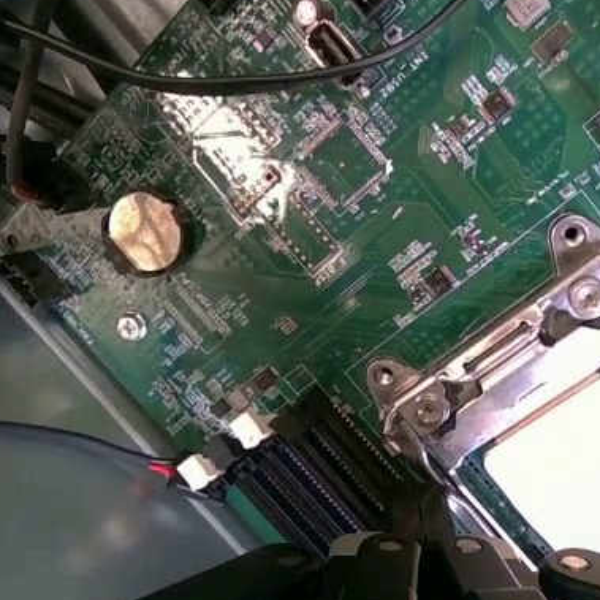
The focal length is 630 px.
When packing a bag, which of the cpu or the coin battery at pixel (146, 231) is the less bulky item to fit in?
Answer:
The coin battery.
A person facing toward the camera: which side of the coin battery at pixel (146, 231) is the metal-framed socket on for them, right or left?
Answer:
Left.
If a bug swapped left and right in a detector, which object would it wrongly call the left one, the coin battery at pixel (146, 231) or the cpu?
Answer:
The cpu.
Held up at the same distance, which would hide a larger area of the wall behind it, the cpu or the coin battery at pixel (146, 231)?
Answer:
The cpu.
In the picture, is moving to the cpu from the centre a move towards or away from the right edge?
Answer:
Towards.
